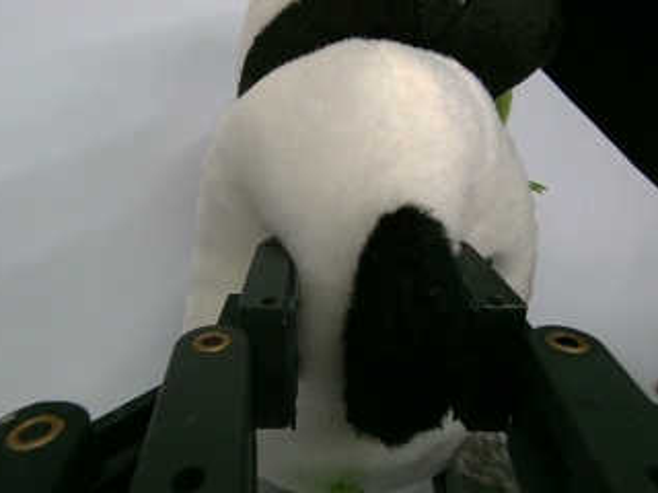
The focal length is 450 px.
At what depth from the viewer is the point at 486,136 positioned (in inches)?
3.89

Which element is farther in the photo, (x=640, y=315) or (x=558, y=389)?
(x=640, y=315)

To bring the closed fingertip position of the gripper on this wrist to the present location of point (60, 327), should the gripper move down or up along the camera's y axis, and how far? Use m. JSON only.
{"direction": "down", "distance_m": 0.024}

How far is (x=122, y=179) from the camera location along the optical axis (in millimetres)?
209

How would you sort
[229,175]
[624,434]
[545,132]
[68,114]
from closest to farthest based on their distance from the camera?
[624,434], [229,175], [68,114], [545,132]

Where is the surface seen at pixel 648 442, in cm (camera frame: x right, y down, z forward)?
(3.7, 2.3, 5.2)

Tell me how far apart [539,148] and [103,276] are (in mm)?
373

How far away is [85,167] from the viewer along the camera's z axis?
20.3 cm

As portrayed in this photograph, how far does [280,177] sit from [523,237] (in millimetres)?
69

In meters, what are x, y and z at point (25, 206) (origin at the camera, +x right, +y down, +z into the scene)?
(-0.127, -0.017, 0.184)

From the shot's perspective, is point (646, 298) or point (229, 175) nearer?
point (229, 175)

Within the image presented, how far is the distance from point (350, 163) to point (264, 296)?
0.032 metres

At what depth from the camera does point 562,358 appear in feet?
0.220

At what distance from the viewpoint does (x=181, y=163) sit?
0.228m

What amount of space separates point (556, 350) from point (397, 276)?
0.028 m

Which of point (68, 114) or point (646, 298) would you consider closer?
point (68, 114)

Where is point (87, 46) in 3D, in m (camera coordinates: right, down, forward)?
(-0.130, -0.108, 0.236)

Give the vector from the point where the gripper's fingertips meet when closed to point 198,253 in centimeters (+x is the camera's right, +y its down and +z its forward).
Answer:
(-4.8, -0.5, 2.3)

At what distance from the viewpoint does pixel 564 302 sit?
0.313m

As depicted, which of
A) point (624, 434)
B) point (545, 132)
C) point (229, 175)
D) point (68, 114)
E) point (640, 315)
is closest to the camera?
point (624, 434)

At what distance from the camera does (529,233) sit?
0.410ft

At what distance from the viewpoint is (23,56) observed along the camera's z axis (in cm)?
21.6

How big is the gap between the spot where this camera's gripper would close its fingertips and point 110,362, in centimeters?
11.5

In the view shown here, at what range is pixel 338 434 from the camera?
0.348ft

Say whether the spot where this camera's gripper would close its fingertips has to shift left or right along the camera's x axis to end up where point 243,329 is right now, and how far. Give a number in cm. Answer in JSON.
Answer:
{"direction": "left", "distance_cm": 2.2}

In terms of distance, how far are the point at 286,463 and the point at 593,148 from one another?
1.514ft

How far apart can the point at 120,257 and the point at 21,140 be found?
70 mm
